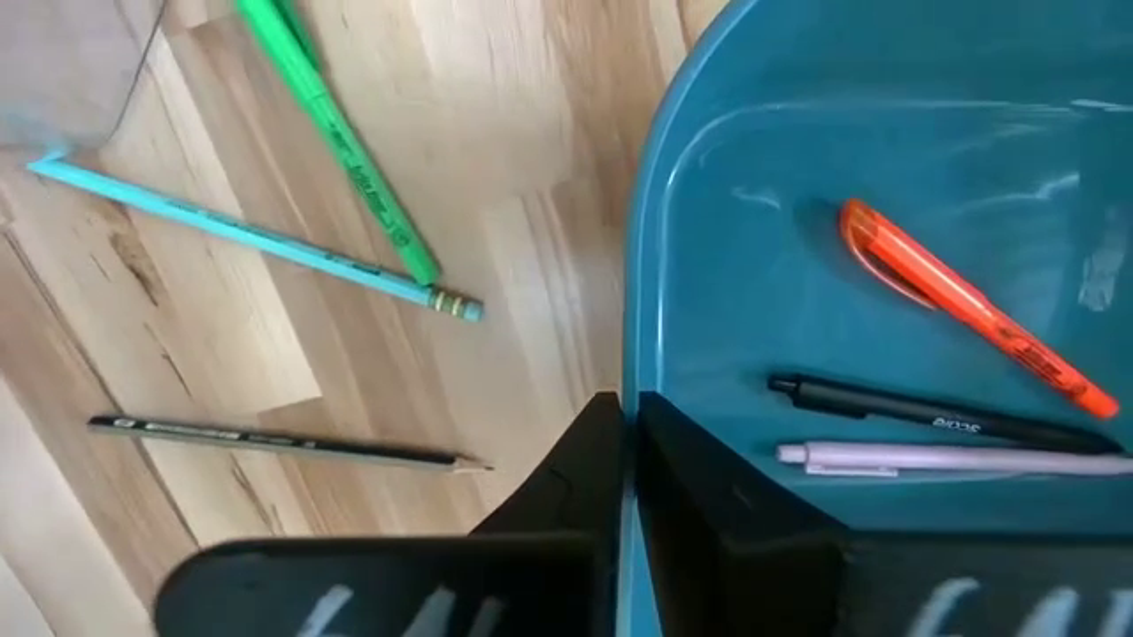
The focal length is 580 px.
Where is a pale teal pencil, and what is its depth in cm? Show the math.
Pixel: (170, 209)
Endpoints: (38, 161), (481, 315)
Size in the image = sqrt((481 - 38)^2 + (315 - 161)^2) = 469 px
True size ≈ 17.7 cm
Depth = focal length * true size / size in the image = 580 * 17.7 / 469 = 21.9 cm
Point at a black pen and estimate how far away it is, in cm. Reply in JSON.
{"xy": [827, 397], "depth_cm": 22.8}
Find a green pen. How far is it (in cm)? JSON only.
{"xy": [285, 55], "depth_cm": 19.8}
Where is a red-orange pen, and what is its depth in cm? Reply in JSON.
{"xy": [875, 239], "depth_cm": 20.6}
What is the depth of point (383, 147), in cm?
21.4
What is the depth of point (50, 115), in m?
0.214
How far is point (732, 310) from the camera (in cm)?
22.5
